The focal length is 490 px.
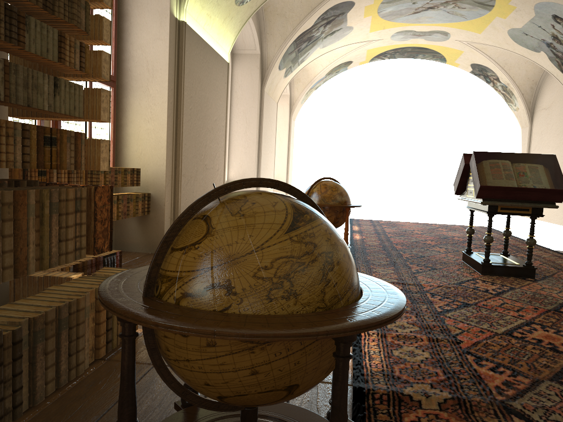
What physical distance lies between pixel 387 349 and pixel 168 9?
6528 mm

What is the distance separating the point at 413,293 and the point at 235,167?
10670mm

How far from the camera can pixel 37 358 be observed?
2.85m

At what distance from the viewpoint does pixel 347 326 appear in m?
1.59

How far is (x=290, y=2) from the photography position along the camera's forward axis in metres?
14.4

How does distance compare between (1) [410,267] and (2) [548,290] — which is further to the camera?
(1) [410,267]

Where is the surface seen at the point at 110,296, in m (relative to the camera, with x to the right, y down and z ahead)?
(-0.63, 0.28, 1.79)

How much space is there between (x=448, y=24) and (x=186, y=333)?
20.0 m

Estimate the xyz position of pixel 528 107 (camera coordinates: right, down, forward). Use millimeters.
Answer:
(11244, -5134, 22179)

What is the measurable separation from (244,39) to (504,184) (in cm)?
1043

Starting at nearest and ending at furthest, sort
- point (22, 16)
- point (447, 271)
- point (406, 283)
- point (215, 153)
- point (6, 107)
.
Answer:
point (22, 16)
point (6, 107)
point (406, 283)
point (447, 271)
point (215, 153)

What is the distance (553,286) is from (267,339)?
6.92 metres

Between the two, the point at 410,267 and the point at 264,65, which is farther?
the point at 264,65

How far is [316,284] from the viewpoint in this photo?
1.75 m

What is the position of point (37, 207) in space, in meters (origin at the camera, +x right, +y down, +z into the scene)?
(-1.69, -0.09, 3.37)

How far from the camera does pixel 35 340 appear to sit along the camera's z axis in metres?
2.83

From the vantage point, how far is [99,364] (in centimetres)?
360

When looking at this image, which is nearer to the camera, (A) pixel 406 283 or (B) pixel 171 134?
(A) pixel 406 283

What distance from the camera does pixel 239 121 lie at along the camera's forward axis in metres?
15.9

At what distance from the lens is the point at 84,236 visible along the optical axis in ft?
13.0

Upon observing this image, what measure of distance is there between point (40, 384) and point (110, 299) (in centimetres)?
156

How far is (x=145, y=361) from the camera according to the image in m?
3.68

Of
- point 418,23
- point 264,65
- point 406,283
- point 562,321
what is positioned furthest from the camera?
point 418,23
